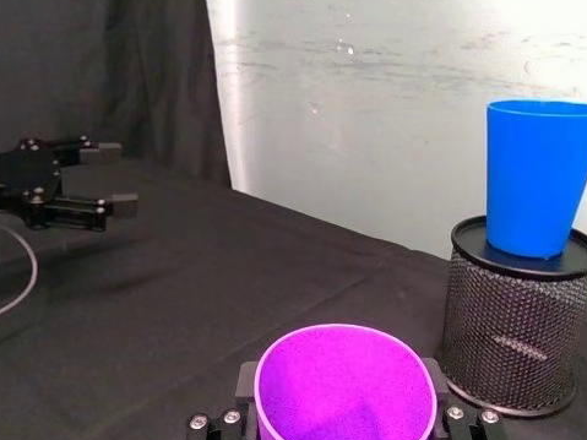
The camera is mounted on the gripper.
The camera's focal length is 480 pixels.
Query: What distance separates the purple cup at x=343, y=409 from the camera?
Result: That's 0.167 metres.
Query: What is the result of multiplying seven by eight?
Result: Seven multiplied by eight equals fifty-six.
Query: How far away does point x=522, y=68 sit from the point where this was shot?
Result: Point x=522, y=68 sits about 0.649 metres away.
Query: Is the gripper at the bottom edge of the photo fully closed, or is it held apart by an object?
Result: Held apart by an object.
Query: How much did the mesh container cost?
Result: The photo cannot tell.
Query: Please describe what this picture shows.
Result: A gripper at the bottom edge holds a bright purple cup above a dark, fabric-like surface, with a blue cup resting on a black mesh container at the right and another black gripper at the left.
